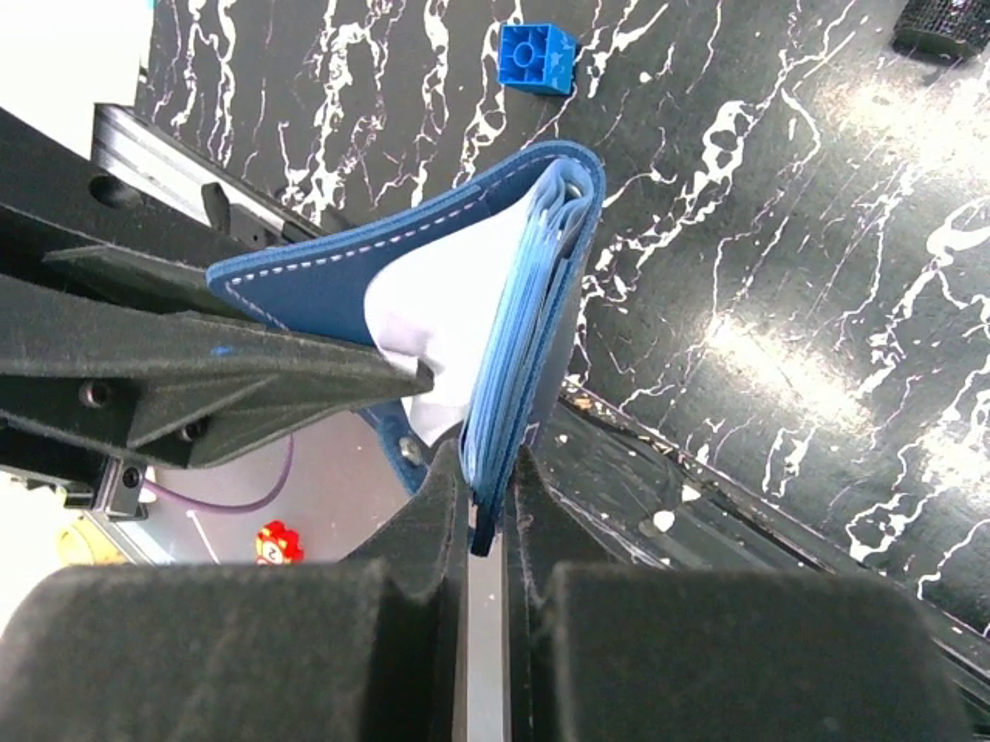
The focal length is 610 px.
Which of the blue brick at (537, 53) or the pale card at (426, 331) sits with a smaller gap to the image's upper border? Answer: The blue brick.
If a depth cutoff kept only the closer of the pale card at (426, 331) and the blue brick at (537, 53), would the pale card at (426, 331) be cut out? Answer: No.
